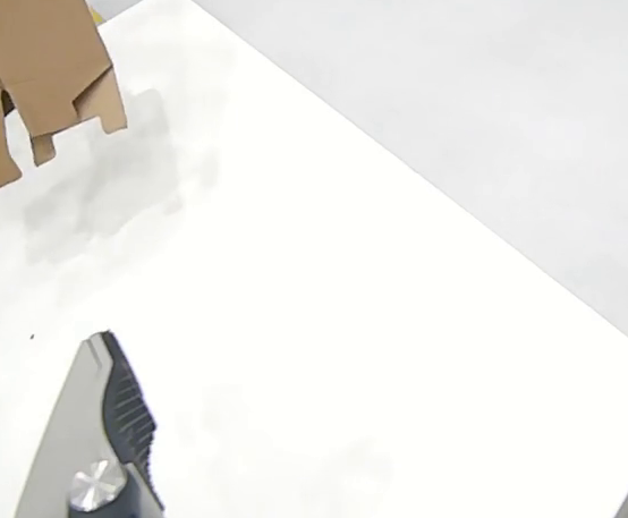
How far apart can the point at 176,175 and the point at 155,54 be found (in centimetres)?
19.8

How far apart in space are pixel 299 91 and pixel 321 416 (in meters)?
0.326

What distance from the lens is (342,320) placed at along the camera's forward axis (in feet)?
1.281

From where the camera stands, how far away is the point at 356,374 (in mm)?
365

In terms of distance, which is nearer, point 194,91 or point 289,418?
point 289,418

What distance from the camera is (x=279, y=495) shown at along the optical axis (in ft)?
1.105

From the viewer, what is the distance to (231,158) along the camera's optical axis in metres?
0.518

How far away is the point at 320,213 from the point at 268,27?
4.655 ft

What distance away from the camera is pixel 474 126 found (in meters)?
1.297

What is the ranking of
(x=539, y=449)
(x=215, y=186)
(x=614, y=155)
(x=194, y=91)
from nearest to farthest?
(x=539, y=449) < (x=215, y=186) < (x=194, y=91) < (x=614, y=155)

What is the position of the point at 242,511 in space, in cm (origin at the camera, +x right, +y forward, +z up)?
(-4.6, 33.9, -15.5)

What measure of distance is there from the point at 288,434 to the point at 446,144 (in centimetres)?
106.4

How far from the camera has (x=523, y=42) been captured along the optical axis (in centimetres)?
141.9

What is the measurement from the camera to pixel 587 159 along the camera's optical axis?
3.781ft

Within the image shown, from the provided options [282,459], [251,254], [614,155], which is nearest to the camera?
[282,459]

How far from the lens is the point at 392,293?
390 mm

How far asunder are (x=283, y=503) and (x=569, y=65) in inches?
54.32

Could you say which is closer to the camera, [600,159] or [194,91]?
[194,91]

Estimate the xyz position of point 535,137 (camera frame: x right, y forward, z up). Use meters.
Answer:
(0.520, 1.230, 0.298)

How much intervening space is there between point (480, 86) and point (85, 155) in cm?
107.7

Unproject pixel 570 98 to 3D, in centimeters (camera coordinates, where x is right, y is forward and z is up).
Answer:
(63.0, 126.8, 41.1)

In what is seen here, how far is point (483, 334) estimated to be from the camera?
0.349 m

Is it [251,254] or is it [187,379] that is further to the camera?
[251,254]
